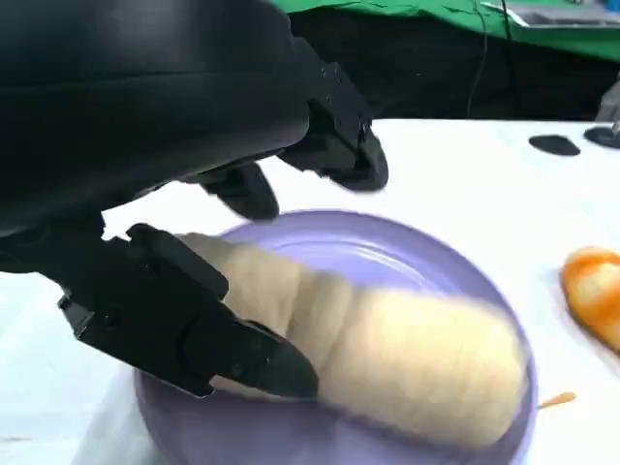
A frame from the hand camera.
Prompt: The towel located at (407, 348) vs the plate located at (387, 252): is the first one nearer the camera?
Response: Yep

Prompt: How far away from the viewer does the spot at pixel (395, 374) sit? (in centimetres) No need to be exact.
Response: 15 centimetres

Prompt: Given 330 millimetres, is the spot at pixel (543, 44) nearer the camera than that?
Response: Nope

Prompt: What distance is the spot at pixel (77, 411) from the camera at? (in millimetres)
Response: 182 millimetres

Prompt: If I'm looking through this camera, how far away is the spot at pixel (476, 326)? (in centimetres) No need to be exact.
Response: 15 centimetres

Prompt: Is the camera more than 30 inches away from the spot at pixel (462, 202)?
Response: Nope

